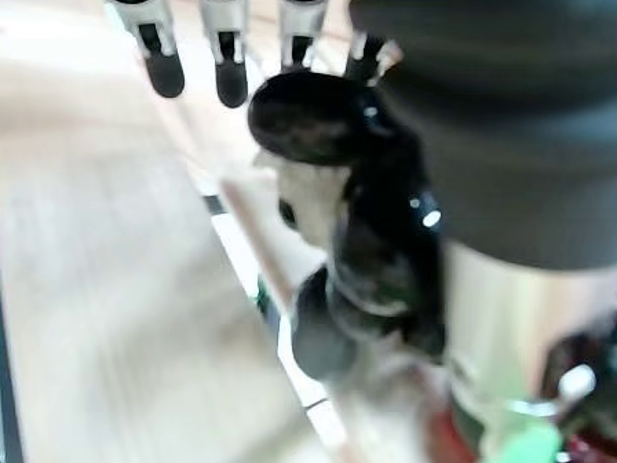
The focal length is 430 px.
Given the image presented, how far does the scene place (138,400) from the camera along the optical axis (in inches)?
4.38

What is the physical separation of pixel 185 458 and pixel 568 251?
0.323 feet

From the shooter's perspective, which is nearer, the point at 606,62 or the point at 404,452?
the point at 606,62

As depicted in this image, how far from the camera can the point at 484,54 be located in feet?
0.172

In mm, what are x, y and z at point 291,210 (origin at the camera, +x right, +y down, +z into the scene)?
(-5, -6, 115)

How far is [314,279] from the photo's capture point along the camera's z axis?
11.6 cm

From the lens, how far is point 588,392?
0.088 metres

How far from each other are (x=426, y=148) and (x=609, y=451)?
0.325 ft

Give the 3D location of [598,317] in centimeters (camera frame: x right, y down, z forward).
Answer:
(5.0, 1.5, 7.7)

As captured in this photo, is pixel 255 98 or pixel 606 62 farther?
pixel 255 98

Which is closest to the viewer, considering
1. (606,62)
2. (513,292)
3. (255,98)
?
(606,62)

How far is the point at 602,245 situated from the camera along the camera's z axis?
6.6 cm

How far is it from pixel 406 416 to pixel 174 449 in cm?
6.7

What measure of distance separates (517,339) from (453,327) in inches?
0.44

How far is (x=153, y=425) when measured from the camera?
10.9 centimetres

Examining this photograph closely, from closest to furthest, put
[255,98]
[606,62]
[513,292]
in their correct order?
1. [606,62]
2. [513,292]
3. [255,98]

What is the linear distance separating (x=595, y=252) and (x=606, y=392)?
3.9 centimetres

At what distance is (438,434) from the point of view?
129 millimetres

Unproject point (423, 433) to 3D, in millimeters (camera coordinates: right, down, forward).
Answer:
(33, 59, 127)

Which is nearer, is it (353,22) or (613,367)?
(353,22)

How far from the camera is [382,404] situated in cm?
13.0

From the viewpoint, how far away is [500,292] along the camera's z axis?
7.6 cm

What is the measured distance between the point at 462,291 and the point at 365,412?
0.064 m
